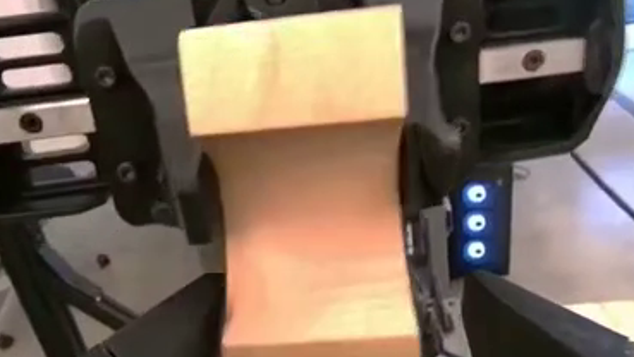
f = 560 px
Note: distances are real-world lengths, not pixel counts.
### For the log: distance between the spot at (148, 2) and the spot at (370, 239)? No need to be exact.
0.09 meters

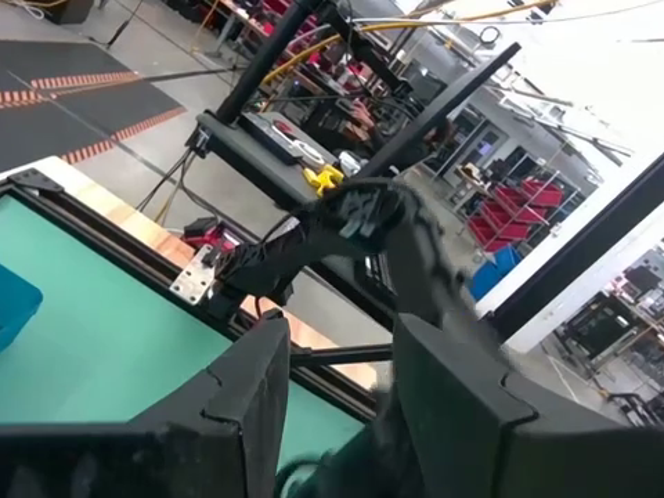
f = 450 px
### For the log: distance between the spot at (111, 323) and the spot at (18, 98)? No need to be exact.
2.45 meters

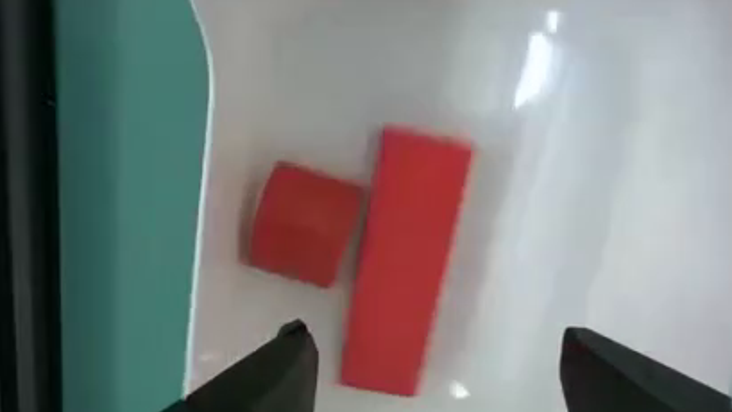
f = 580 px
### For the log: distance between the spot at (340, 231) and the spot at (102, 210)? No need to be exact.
0.09 meters

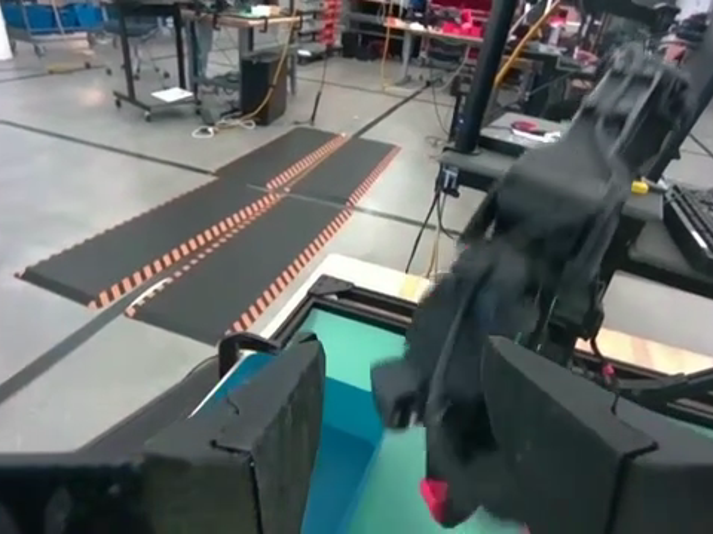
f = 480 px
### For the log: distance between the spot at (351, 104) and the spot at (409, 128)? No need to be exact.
0.76 meters

